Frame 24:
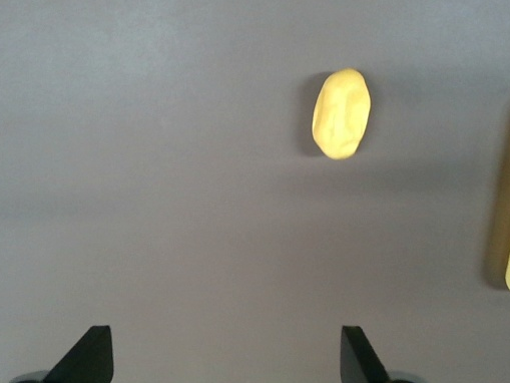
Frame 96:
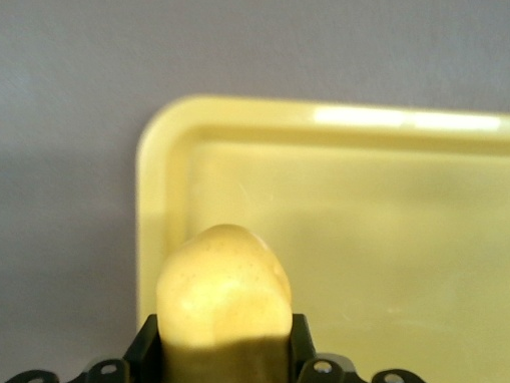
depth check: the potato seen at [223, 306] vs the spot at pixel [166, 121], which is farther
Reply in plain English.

The spot at pixel [166, 121].

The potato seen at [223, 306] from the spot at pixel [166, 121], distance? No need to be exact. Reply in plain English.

About 12cm.

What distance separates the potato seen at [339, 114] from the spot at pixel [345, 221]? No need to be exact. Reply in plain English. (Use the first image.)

approx 14cm

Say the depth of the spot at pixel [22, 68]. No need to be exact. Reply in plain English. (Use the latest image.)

It's about 21cm away.

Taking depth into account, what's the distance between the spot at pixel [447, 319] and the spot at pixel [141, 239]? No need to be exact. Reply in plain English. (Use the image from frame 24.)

About 41cm, straight-line.

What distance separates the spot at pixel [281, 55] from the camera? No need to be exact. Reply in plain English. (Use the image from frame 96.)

I'd estimate 22cm.

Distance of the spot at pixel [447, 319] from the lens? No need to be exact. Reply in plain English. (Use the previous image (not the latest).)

It's roughly 50cm from the lens.

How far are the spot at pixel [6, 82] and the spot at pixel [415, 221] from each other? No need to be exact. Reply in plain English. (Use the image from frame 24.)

Close to 50cm.

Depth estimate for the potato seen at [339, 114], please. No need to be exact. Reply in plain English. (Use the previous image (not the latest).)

38cm.

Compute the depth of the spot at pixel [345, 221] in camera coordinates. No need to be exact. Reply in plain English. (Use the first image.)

It's 47cm away.

